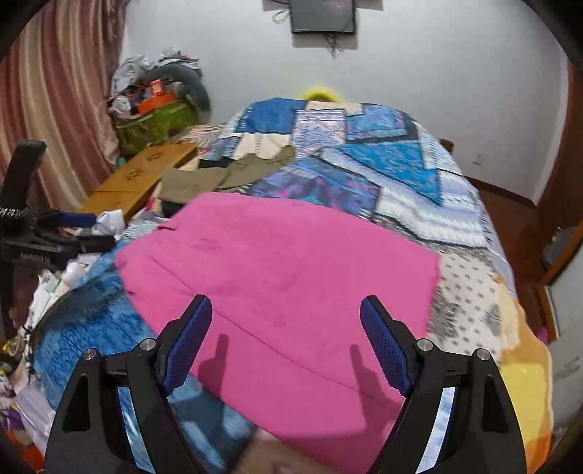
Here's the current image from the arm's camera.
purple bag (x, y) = Not in this picture
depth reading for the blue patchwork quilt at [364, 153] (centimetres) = 41.8
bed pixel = [456, 226]
